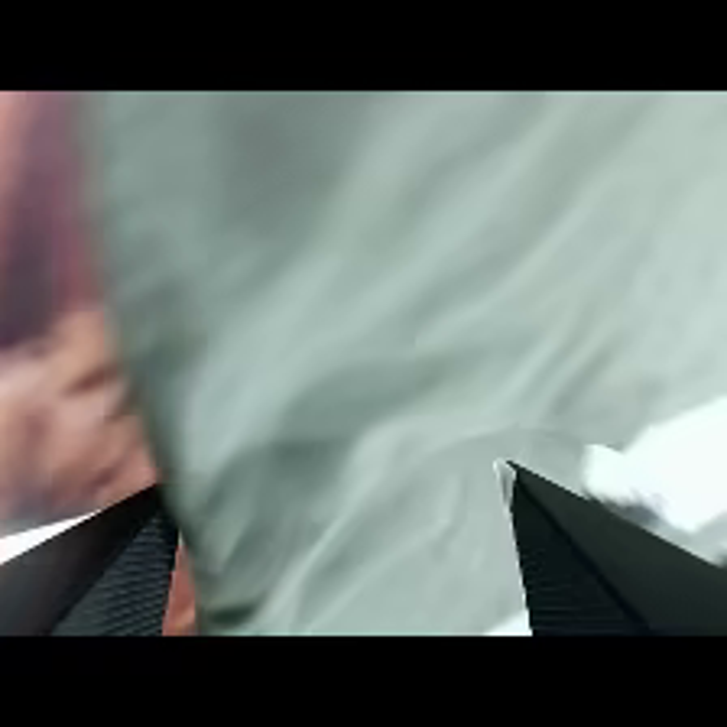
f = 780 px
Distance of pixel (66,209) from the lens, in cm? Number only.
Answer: 16.0
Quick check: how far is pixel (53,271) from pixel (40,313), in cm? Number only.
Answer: 1.0
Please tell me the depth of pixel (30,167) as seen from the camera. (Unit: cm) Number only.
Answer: 15.2
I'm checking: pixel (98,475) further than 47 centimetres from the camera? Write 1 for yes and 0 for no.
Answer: 0
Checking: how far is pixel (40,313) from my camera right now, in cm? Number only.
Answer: 16.6
